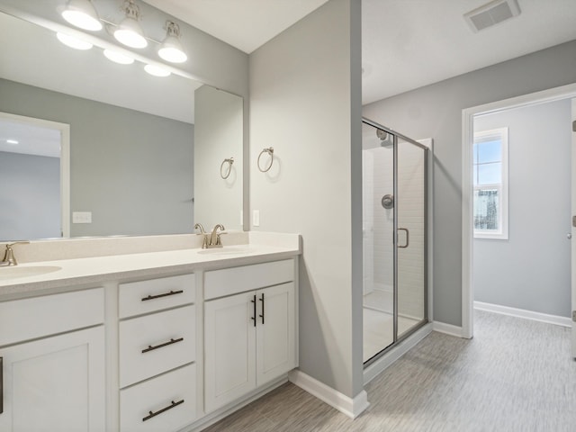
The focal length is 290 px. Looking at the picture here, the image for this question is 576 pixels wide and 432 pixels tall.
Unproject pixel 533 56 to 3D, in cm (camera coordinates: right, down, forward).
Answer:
(203, -132, 239)

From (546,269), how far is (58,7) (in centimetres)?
455

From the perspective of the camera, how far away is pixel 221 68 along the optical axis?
85.4 inches

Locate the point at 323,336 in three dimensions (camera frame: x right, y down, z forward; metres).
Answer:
(0.22, 0.76, 1.82)

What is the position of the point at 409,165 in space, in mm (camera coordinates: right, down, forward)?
(1215, -506, 2869)

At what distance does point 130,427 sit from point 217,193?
1457 millimetres

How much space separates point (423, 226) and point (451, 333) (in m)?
1.05

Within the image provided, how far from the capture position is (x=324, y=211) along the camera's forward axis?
1806 millimetres

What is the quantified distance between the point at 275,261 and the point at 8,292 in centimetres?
121

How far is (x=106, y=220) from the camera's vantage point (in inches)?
67.3

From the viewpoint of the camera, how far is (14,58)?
56.7 inches

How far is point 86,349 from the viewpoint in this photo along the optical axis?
44.4 inches

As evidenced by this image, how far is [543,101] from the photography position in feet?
7.73

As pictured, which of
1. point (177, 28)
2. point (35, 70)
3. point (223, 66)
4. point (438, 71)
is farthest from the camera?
point (438, 71)

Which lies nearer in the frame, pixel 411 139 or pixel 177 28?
pixel 177 28

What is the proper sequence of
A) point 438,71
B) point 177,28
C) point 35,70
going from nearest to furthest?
point 35,70
point 177,28
point 438,71

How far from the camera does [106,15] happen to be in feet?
5.32

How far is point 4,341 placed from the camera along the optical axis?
0.96m

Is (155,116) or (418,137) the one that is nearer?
(155,116)

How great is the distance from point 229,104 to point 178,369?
1840 mm

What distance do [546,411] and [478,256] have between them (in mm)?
2168

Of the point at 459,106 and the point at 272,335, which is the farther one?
the point at 459,106

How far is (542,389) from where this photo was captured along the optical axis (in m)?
1.87
